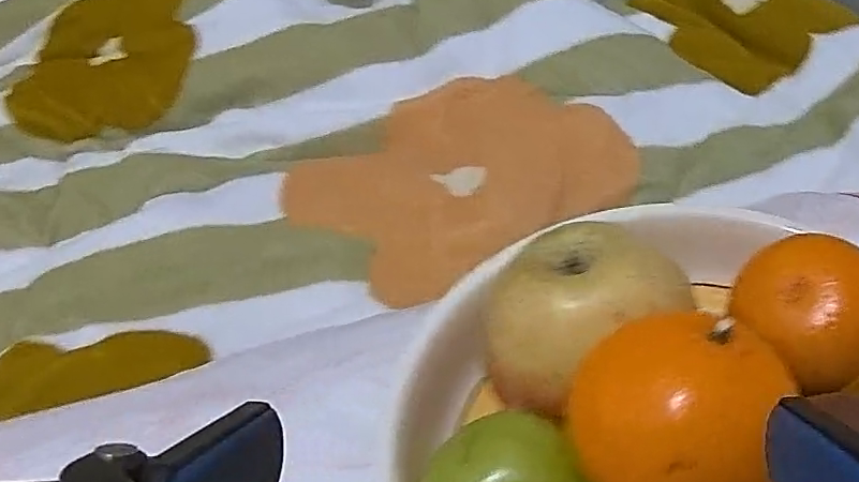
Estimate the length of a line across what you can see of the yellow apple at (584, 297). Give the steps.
True span ≈ 6.5 cm
Edges: (487, 374), (651, 245)
Span in pixels = √((651 − 487)² + (374 − 245)²) = 209 px
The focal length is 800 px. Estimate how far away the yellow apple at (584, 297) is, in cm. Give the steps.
Depth = focal length × true span ÷ span in pixels = 800 × 6.5 ÷ 209 = 24.9 cm
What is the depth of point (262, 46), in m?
0.737
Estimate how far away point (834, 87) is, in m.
0.656
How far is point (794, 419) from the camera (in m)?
0.130
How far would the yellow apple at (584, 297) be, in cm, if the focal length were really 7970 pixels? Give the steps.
Depth = focal length × true span ÷ span in pixels = 7970 × 6.5 ÷ 209 = 247.9 cm
